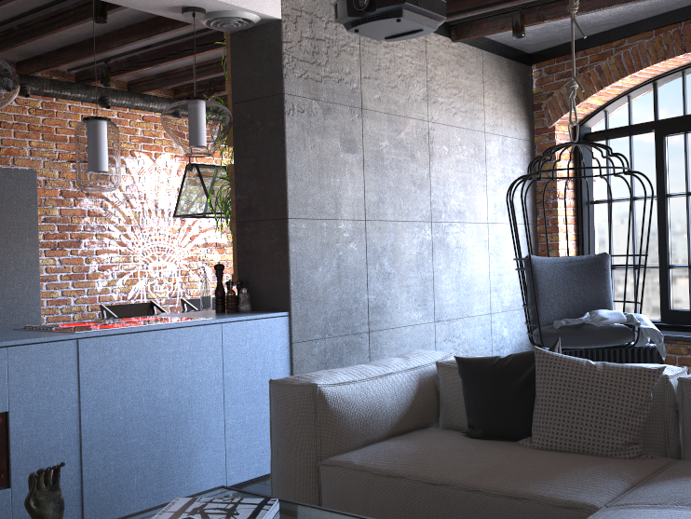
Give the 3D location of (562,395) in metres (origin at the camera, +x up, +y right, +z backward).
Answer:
(-0.50, 0.79, -3.01)

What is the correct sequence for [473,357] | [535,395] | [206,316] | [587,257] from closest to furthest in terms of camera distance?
[535,395] → [473,357] → [206,316] → [587,257]

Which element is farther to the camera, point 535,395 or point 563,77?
point 563,77

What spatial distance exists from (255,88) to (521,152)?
274 cm

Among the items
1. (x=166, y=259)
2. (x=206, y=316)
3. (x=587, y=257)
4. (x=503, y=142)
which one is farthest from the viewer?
(x=166, y=259)

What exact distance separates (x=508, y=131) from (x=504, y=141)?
0.33 feet

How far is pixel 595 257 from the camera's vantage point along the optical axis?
481 centimetres

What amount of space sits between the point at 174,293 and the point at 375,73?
3.44 m

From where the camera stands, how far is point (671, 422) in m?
3.06

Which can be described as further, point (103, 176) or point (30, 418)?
point (103, 176)

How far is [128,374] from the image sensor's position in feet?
12.0

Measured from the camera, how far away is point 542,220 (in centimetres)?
667

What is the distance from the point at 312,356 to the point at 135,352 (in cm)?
117

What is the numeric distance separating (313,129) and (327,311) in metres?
1.03

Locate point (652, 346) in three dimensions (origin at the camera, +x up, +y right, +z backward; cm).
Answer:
(-58, 207, -556)

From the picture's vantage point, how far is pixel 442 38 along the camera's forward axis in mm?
5672

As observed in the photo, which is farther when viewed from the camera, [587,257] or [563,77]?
[563,77]

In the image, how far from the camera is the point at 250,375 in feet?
13.8

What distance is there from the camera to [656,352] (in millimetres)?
5502

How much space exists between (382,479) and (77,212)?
4.72 m

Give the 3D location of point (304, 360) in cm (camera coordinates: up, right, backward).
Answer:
(-55, -23, -451)

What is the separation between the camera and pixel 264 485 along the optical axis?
4123 mm

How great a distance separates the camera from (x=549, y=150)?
15.3ft
